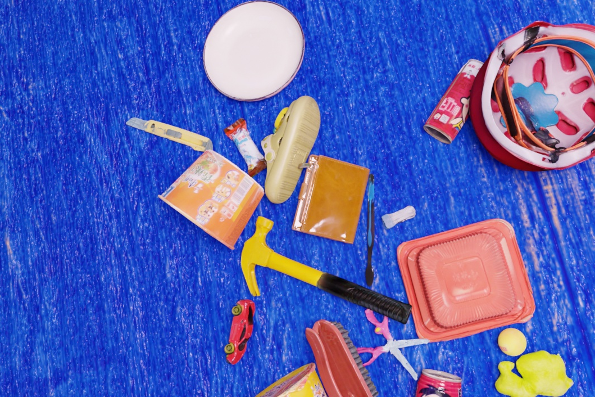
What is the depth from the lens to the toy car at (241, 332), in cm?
85.0
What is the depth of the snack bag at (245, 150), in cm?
91.8
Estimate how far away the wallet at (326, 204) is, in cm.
85.1
